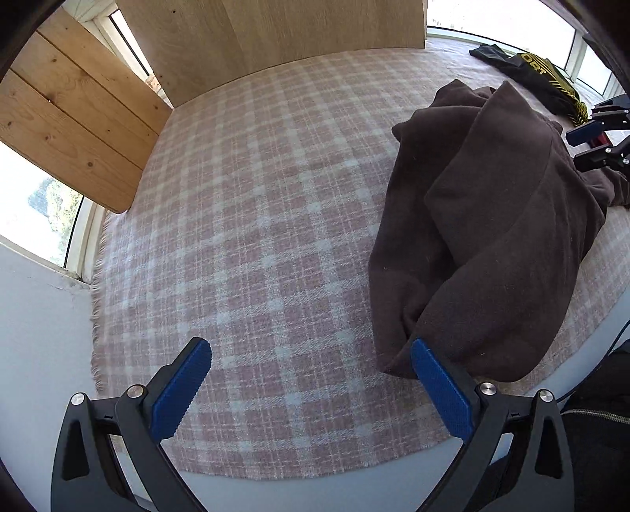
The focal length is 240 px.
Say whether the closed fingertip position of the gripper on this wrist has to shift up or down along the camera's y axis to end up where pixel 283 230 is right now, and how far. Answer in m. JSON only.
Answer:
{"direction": "up", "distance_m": 0.060}

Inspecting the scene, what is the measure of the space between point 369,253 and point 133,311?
22.1cm

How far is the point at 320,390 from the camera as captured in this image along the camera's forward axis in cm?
13.8

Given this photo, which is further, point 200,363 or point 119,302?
point 119,302

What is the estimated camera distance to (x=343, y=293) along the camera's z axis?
0.159 m

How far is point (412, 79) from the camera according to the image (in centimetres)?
24.0

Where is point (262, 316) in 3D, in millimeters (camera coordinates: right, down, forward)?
(-33, 36, 163)

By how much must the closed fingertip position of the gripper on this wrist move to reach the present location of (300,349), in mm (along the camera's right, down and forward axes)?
(-7, 21, 20)

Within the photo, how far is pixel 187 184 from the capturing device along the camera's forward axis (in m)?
0.226

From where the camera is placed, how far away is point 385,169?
0.620ft

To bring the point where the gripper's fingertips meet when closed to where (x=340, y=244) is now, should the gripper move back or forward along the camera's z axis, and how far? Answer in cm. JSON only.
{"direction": "forward", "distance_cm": 4.1}

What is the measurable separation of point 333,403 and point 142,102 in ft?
1.460

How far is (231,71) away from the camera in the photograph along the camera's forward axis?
288 mm

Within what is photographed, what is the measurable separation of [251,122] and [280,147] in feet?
0.237

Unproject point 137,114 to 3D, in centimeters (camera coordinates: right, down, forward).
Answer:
(-25.5, -21.9, 23.2)

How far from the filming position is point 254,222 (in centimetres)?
19.1

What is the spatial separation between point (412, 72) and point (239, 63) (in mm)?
274

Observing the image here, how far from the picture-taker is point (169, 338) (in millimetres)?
168

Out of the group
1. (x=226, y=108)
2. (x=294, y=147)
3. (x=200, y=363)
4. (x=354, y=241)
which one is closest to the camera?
(x=200, y=363)

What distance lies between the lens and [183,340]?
0.166 meters

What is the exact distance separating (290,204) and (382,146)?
0.341 feet

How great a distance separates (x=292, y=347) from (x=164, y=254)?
150mm

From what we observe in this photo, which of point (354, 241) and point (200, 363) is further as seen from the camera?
point (354, 241)

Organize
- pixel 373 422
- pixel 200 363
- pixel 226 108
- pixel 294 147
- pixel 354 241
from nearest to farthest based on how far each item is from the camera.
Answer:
pixel 200 363
pixel 373 422
pixel 354 241
pixel 294 147
pixel 226 108

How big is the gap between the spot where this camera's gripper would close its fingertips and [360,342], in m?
0.038

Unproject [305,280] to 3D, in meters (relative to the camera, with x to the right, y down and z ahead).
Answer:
(-0.004, 0.011, 0.167)

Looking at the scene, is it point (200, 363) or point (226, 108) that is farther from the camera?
point (226, 108)
